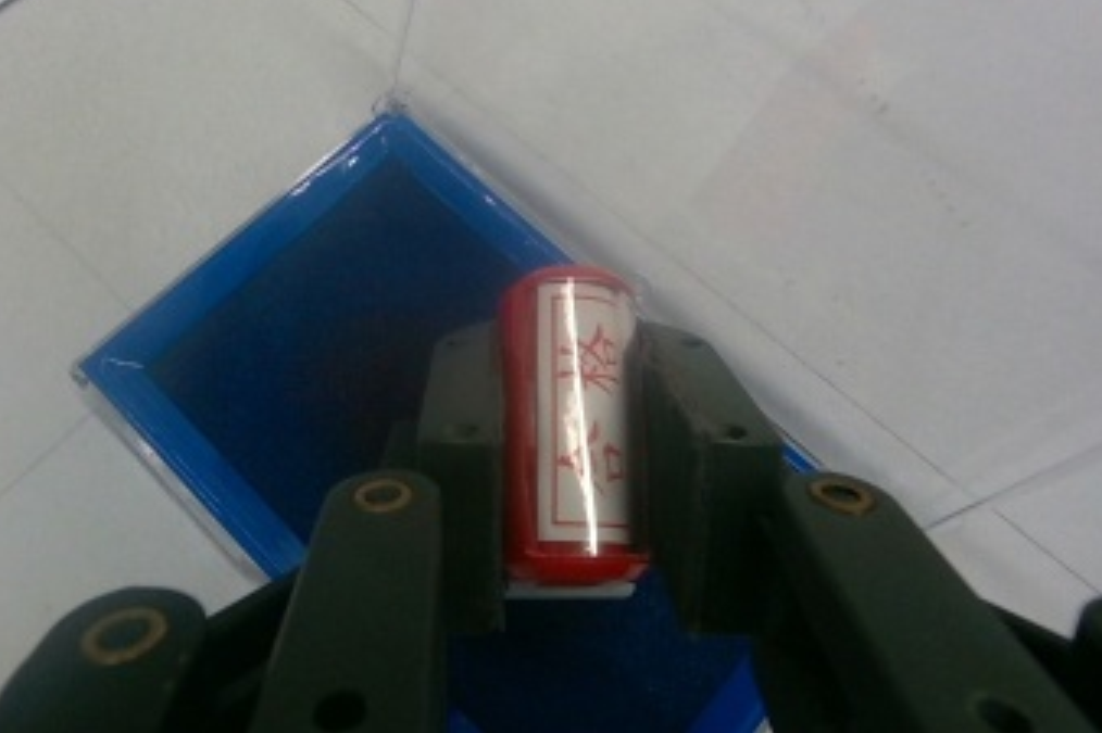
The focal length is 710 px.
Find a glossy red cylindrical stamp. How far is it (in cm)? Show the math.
Position in the image: (575, 493)
Edge pixels: (567, 268), (576, 584)
Apparent size = √((576 - 567)² + (584 - 268)²) = 316 px
True size ≈ 4.2 cm
Distance from the camera = focal length × true size / apparent size = 710 × 4.2 / 316 = 9.4 cm
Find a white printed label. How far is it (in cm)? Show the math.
Position in the image: (585, 307)
Edge pixels: (579, 538), (587, 284)
Apparent size = √((587 - 579)² + (538 - 284)²) = 254 px
True size ≈ 3.4 cm
Distance from the camera = focal length × true size / apparent size = 710 × 3.4 / 254 = 9.5 cm
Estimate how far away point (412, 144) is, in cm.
15.1
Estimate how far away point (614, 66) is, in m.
0.181
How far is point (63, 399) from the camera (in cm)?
14.7
